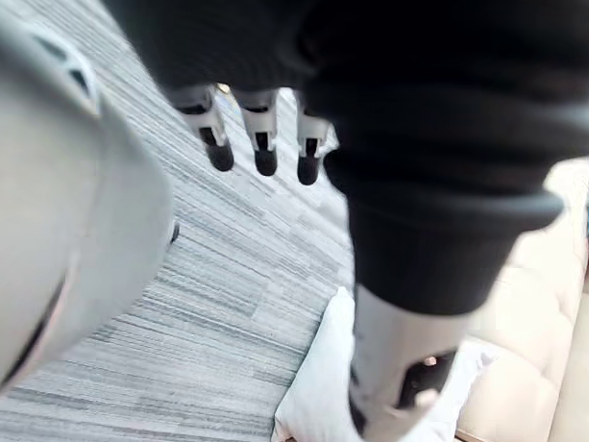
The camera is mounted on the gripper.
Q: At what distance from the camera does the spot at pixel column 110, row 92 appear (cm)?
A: Depth: 48.4 cm.
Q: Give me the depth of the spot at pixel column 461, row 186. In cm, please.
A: Approximately 4.8 cm.
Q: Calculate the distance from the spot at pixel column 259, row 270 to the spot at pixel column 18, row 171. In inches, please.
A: Roughly 19.9 in in a straight line.
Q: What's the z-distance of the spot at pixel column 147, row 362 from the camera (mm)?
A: About 502 mm from the camera.
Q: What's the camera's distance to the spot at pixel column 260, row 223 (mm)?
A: The spot at pixel column 260, row 223 sits about 637 mm away.
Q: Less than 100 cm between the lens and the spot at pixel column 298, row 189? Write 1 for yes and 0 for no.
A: 1
